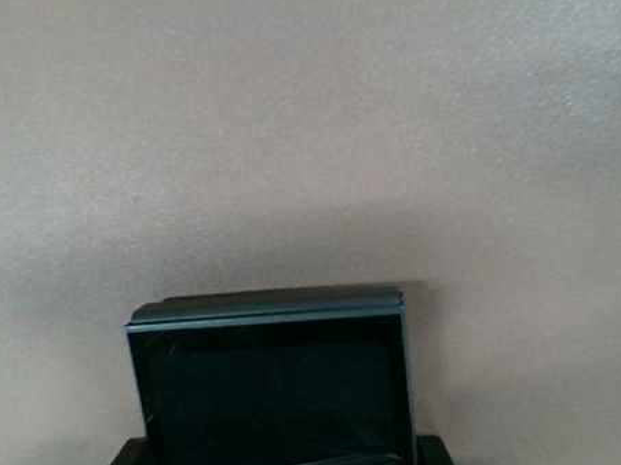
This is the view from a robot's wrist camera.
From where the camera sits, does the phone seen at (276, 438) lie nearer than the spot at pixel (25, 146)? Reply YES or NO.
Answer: YES
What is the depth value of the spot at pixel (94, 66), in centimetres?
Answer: From the viewpoint of this photo, the spot at pixel (94, 66) is 14 cm away.
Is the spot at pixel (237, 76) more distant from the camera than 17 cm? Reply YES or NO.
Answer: NO
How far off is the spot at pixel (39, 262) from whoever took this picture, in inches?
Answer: The depth of the spot at pixel (39, 262) is 6 in.
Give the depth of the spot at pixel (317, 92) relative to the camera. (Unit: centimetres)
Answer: From the viewpoint of this photo, the spot at pixel (317, 92) is 14 cm away.
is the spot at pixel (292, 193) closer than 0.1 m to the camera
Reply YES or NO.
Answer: NO
